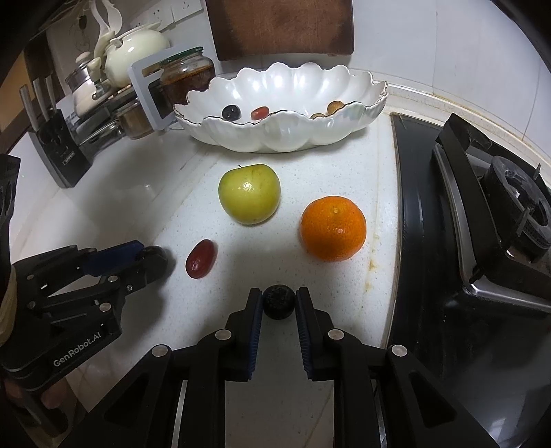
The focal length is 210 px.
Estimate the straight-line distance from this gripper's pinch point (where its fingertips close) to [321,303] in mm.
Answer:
28

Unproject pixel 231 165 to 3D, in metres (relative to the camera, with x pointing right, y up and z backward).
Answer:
(-0.053, 0.082, -0.230)

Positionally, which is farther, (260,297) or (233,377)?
(260,297)

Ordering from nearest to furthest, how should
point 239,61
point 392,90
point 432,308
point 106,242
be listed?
1. point 432,308
2. point 106,242
3. point 392,90
4. point 239,61

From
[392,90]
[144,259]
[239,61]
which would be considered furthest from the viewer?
[239,61]

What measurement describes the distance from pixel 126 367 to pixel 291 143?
0.24 meters

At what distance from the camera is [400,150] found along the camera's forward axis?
208mm

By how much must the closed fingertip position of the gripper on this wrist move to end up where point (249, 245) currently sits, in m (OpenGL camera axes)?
(-0.023, 0.030, -0.034)

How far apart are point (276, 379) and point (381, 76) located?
1.479 ft

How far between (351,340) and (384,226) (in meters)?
0.12

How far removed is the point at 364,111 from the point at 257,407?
0.815 ft

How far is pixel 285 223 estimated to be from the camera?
0.563ft

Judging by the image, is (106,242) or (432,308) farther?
(106,242)

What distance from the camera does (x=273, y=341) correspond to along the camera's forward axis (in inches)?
4.75

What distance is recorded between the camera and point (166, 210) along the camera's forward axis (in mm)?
204

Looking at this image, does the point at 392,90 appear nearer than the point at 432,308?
No

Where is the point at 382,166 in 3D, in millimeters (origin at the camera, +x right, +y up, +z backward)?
(111, 75, -199)

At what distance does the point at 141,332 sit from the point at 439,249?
0.24 meters

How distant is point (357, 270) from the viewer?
5.50 inches

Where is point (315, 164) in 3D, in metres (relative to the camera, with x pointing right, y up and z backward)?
(0.038, 0.076, -0.211)

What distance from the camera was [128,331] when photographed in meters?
0.13

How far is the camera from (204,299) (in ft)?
0.46

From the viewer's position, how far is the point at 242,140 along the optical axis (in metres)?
0.18

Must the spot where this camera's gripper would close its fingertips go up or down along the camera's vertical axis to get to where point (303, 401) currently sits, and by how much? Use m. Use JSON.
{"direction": "down", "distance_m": 0.060}

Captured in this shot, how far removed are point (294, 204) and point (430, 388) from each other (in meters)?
0.16

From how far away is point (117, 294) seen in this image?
91mm

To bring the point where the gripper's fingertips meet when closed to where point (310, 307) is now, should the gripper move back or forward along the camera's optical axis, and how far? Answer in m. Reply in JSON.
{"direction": "back", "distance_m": 0.032}
